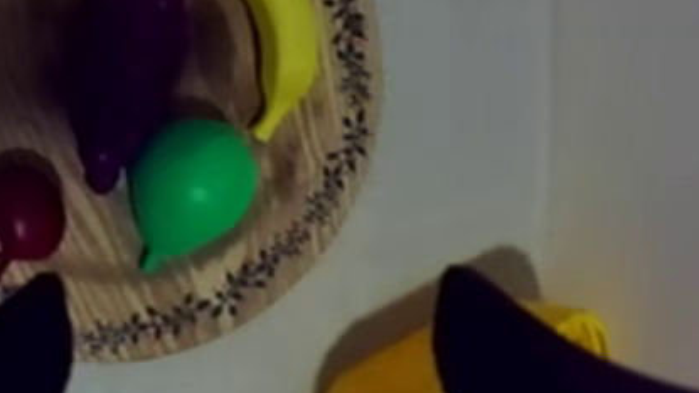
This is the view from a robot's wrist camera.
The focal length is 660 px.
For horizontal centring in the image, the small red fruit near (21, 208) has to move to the right.
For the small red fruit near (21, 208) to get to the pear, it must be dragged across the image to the right.
